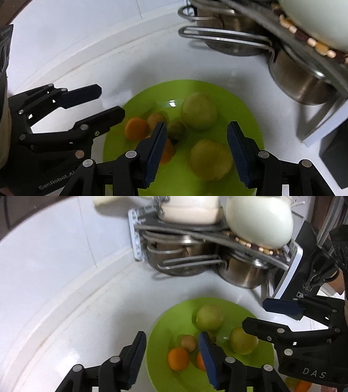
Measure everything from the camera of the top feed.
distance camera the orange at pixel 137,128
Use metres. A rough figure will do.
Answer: 0.19 metres
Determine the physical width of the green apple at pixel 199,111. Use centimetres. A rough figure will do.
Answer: 5 centimetres
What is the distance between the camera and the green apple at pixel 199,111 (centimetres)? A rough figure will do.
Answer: 19 centimetres
